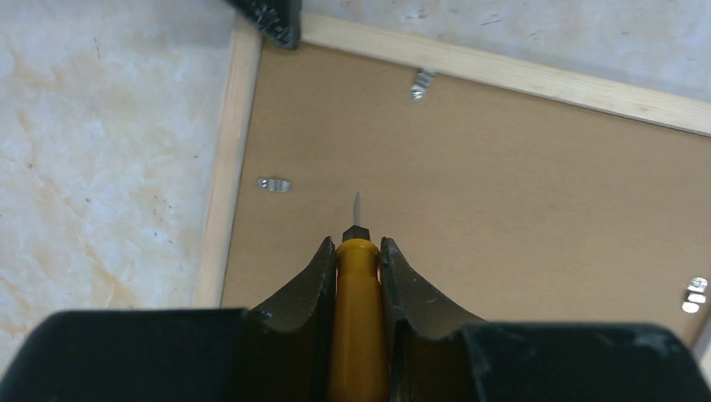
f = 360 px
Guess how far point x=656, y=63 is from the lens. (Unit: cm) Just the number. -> 20.6
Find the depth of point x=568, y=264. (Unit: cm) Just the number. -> 22.4
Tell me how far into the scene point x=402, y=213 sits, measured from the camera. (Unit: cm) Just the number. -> 22.7
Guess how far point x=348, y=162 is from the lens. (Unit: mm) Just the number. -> 224
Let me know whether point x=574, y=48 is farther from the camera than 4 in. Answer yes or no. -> yes
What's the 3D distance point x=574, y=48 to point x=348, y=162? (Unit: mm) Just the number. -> 148
